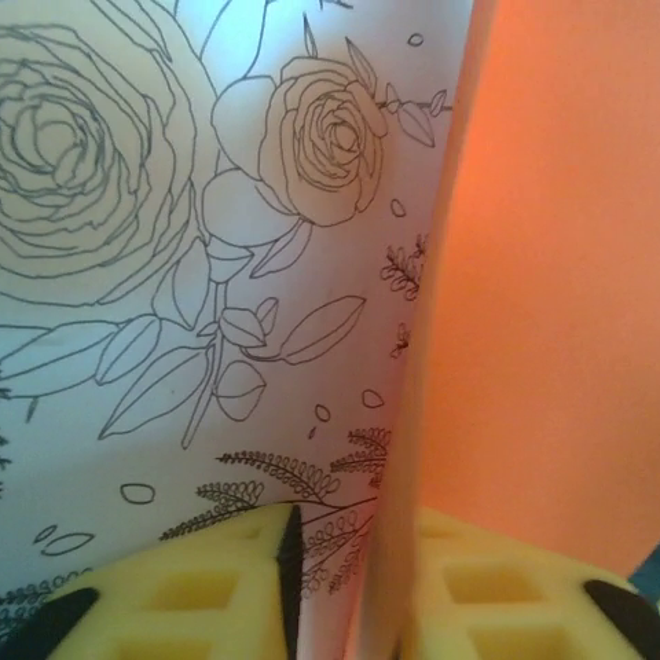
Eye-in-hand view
Question: Tell the distance of the fingers tips to the paper plane @ x=574, y=275. (in centimeters)
Answer: 6.6 cm

